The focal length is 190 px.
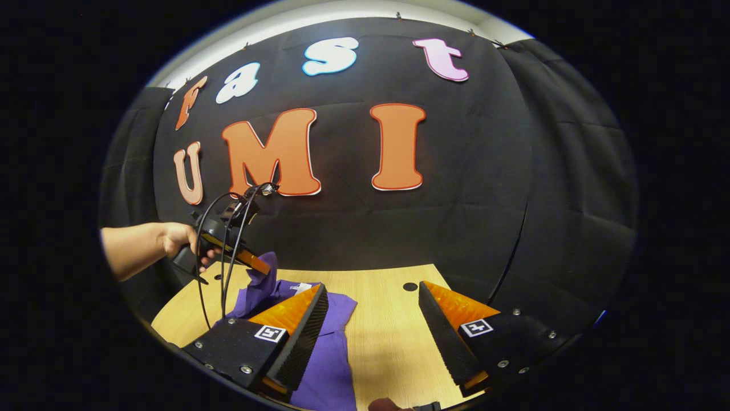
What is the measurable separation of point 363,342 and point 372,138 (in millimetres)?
632

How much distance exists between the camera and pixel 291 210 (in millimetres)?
575

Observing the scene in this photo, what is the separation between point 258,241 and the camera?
637 mm

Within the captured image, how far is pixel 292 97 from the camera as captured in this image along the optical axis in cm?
41.6

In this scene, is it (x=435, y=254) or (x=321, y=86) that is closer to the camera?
(x=321, y=86)

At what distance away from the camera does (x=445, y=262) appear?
0.719 metres

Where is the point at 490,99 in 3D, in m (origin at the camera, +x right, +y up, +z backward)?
(0.436, 0.444, -0.413)

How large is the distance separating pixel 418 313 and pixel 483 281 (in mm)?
504

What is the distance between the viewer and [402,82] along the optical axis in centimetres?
41.1

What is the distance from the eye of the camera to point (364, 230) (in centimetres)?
63.1

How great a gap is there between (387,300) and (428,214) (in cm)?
36.4

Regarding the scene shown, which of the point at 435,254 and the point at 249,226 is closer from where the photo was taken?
the point at 249,226

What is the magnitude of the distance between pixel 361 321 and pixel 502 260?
69.5 cm

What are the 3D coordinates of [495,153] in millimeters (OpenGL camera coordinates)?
(458, 231, -499)

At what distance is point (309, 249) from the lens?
2.182ft

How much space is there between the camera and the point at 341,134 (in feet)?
1.560

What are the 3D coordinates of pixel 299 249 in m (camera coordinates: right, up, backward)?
(-0.262, -0.172, -0.665)

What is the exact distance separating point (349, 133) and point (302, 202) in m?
0.283

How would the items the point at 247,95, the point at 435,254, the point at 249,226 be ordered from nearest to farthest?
the point at 247,95, the point at 249,226, the point at 435,254

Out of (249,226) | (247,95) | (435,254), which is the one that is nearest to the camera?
(247,95)

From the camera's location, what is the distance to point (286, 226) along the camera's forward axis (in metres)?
0.606

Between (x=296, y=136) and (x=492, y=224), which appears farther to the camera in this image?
(x=492, y=224)

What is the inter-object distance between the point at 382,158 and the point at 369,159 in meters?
0.037
